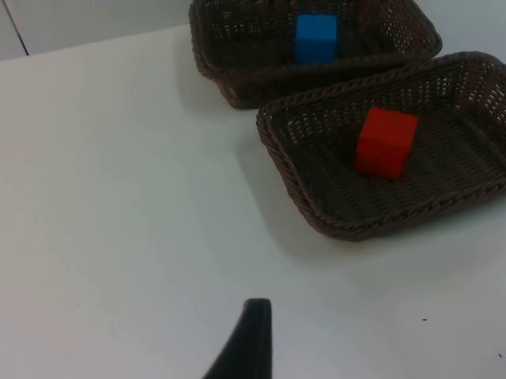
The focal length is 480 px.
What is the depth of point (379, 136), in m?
0.48
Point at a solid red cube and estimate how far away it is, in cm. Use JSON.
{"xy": [387, 134], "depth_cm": 48.3}
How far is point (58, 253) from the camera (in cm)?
47.8
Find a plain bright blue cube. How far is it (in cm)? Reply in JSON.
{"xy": [317, 29], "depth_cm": 59.9}
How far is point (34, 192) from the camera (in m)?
0.53
